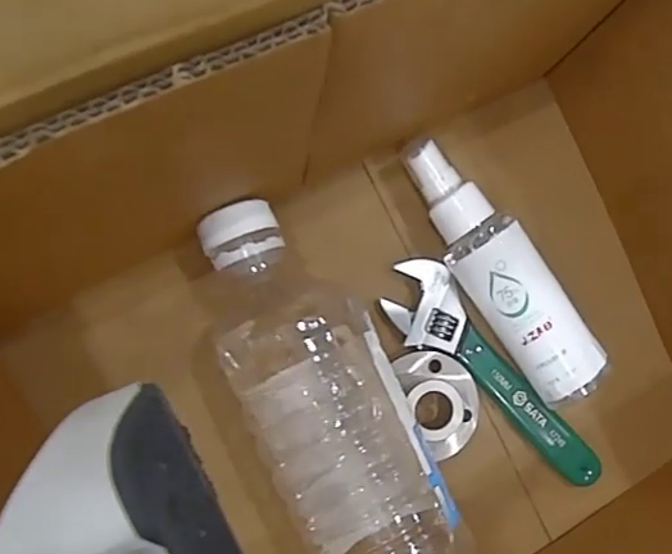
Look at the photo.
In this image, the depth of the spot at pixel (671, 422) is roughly 29 cm.
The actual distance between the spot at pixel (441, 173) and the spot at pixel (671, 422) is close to 18 cm.
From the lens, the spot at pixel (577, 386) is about 26 cm away.
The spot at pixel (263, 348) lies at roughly 26 cm from the camera.
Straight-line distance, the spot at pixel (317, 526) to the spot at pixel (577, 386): 13 cm.
